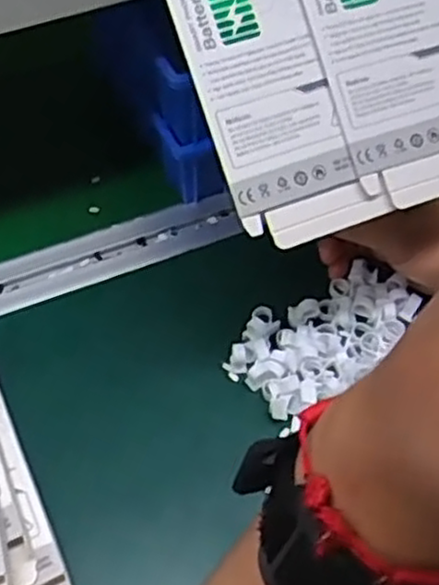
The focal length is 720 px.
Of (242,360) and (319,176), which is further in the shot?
(242,360)

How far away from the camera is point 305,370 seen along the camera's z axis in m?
0.43

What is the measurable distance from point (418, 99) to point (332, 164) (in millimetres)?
56

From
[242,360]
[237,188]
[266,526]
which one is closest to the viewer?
[266,526]

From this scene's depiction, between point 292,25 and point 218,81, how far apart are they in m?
0.05

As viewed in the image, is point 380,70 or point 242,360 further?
point 242,360

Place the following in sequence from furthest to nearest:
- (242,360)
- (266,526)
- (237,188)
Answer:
1. (242,360)
2. (237,188)
3. (266,526)

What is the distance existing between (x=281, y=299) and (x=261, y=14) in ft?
0.59

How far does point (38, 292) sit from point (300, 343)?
0.17m

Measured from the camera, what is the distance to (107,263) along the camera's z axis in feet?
1.61

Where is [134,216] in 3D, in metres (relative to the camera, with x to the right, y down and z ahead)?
(-0.062, -0.056, 0.522)

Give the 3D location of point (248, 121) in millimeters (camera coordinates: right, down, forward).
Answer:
(14, -82, 342)

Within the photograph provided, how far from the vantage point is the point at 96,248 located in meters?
0.49

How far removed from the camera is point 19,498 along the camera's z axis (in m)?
0.38

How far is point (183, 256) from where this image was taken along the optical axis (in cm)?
48.2

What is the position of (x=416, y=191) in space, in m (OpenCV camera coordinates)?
(0.097, -0.050, 0.356)

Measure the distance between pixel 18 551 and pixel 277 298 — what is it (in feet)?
0.67

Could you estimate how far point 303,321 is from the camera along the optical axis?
0.45 meters

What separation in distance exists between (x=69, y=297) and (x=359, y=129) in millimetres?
220

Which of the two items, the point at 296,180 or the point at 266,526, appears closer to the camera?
the point at 266,526

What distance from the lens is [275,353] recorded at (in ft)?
1.42

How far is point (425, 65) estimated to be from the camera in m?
0.36

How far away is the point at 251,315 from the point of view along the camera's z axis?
45.1 cm
